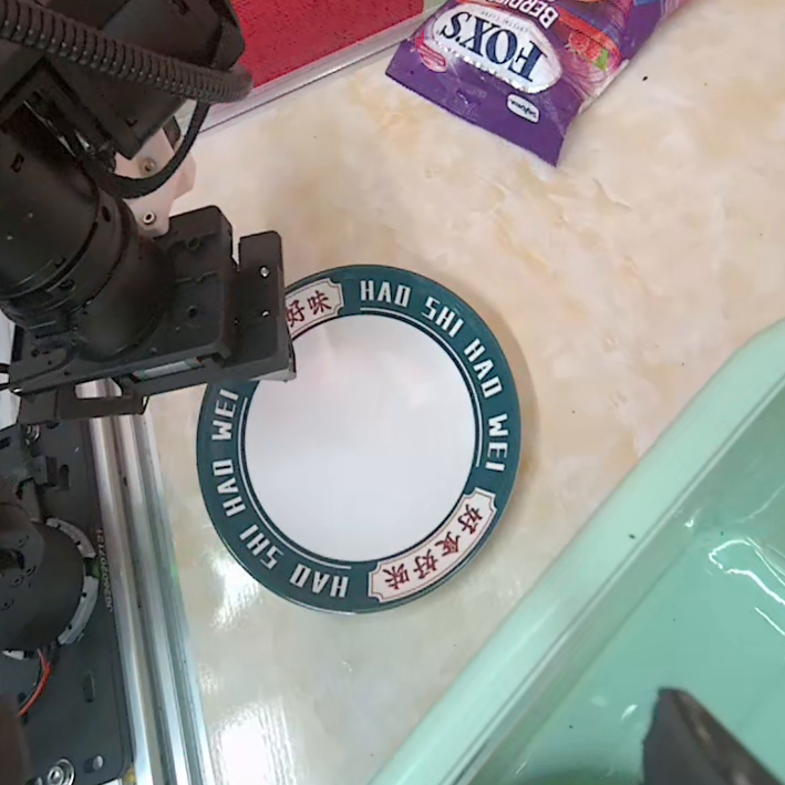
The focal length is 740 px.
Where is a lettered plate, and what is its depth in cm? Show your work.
Pixel: (360, 462)
Edge pixels: (257, 579), (471, 307)
Apparent size = √((471 − 257)² + (579 − 307)²) = 346 px
Physical size ≈ 18.4 cm
Depth = focal length × physical size ÷ apparent size = 740 × 18.4 ÷ 346 = 39.4 cm
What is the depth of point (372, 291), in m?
0.446
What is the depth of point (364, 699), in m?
0.372
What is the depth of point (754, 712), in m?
0.330
